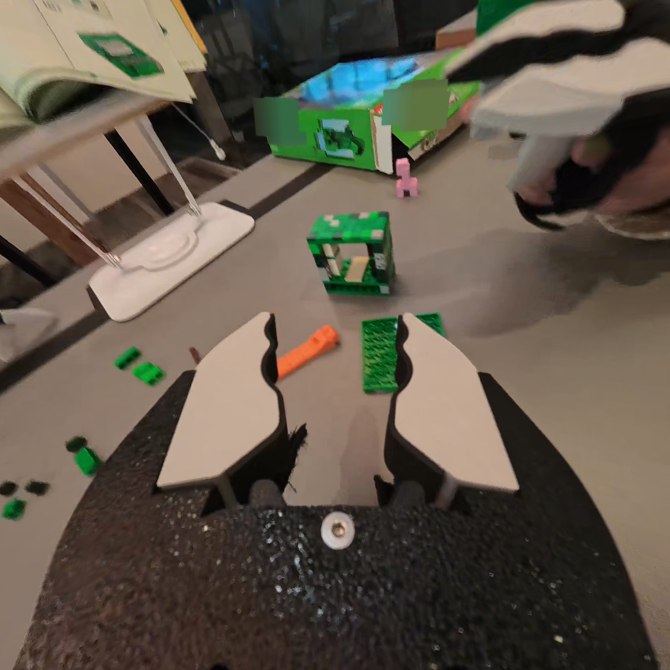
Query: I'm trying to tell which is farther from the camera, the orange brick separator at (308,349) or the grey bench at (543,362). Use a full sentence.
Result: Of the orange brick separator at (308,349) and the grey bench at (543,362), the camera is farther from the orange brick separator.
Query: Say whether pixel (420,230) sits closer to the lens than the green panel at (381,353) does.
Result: No.
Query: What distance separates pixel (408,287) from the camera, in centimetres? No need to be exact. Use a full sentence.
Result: The camera sees pixel (408,287) at a depth of 26 cm.
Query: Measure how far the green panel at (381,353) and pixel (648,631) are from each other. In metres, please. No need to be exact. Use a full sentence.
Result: The actual distance between the green panel at (381,353) and pixel (648,631) is close to 0.18 m.
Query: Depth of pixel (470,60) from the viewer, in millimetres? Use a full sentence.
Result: The camera sees pixel (470,60) at a depth of 132 mm.
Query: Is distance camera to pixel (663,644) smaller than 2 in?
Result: No.
